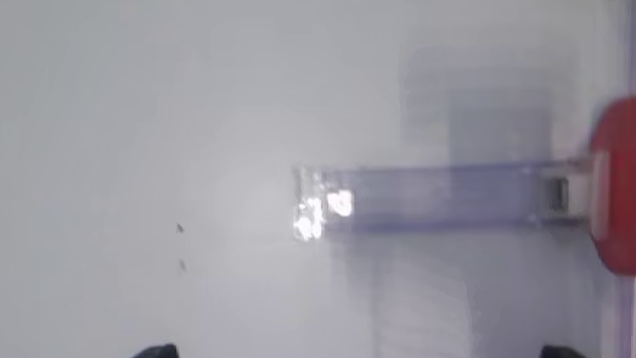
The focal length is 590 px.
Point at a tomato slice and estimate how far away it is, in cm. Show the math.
Position in the image: (634, 183)
Endpoints: (635, 94), (635, 275)
Span in pixels = 275 − 94 = 181 px
Real span ≈ 7.7 cm
Distance = focal length × real span ÷ span in pixels = 590 × 7.7 ÷ 181 = 25.1 cm
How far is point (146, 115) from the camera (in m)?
0.315
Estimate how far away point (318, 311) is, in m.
0.324
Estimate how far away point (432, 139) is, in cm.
30.9
